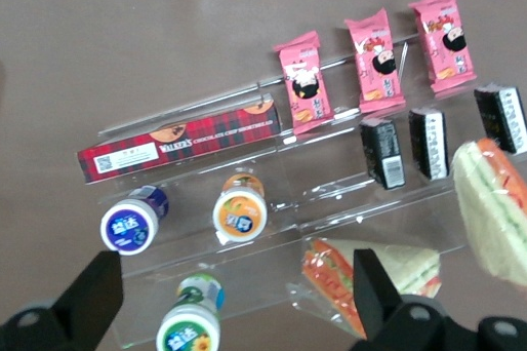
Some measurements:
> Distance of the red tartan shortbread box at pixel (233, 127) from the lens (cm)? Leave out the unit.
45.5
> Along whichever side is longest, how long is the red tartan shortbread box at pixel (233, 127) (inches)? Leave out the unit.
9.2
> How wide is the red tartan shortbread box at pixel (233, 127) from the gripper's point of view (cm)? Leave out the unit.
4.0
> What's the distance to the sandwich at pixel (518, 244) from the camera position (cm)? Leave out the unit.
34.5
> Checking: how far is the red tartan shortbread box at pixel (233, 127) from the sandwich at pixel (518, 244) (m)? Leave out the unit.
0.300
